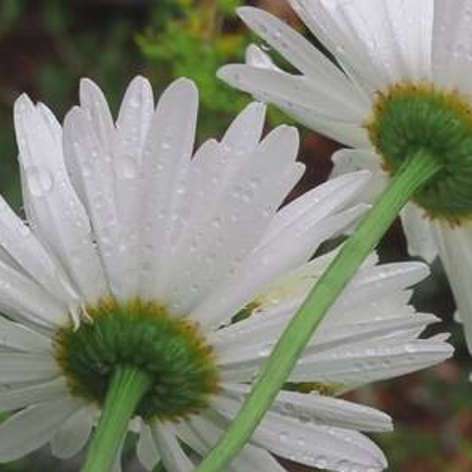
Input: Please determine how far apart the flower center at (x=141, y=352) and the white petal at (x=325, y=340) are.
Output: 2.2 cm.
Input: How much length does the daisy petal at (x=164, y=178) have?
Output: 2.5 cm.
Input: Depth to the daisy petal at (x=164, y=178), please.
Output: 26.1 cm.
